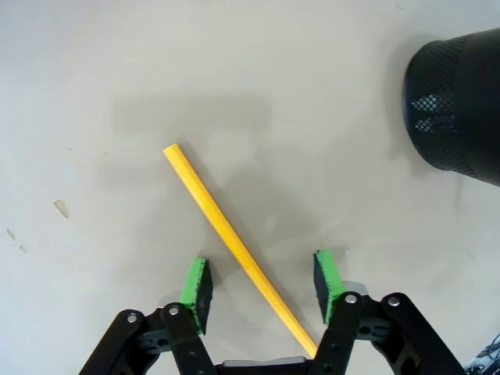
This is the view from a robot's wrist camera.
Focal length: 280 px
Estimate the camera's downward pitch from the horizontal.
75°
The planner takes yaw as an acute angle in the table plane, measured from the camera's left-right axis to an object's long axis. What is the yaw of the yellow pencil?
59°
